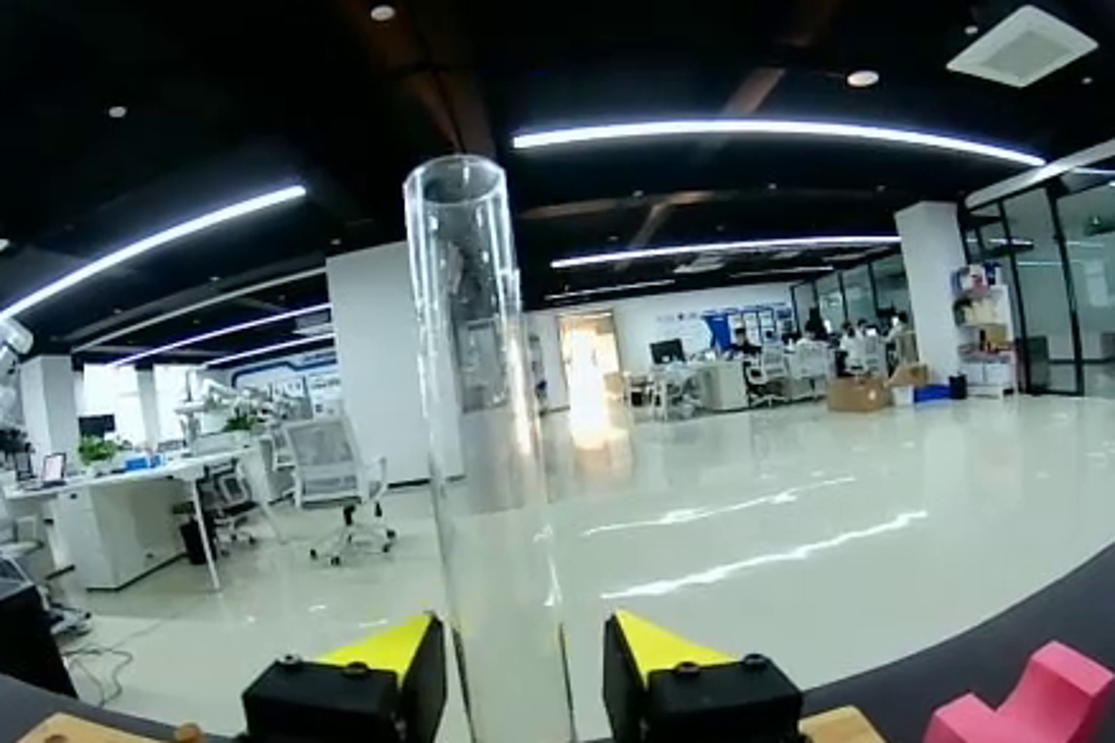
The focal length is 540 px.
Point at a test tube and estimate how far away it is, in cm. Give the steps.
Location: (487, 479)
Opposite edges: (437, 515), (545, 500)
Size in pixels = √((545 - 437)² + (515 - 500)²) = 109 px
Physical size ≈ 2.0 cm
Distance from the camera = focal length · physical size / size in pixels = 540 · 2.0 / 109 = 9.9 cm
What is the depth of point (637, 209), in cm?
515.4
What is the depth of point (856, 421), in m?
4.72
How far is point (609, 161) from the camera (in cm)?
419.6
